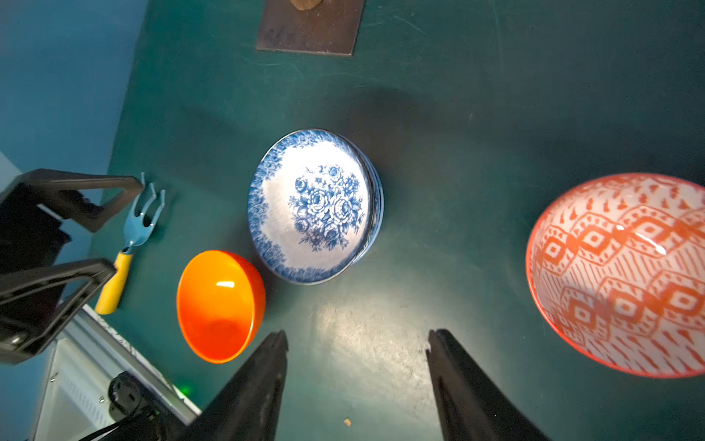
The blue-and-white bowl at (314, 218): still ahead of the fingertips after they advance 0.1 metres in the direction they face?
yep

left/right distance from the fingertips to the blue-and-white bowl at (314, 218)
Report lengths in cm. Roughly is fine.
Probably 4 centimetres to the left.

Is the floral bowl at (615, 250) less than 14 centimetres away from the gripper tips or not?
nope

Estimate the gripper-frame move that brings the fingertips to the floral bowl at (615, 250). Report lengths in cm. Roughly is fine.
Move 20 centimetres to the right, 2 centimetres down and 10 centimetres forward.

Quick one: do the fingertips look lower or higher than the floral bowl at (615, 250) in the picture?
In the picture, the fingertips appear lower than the floral bowl at (615, 250).

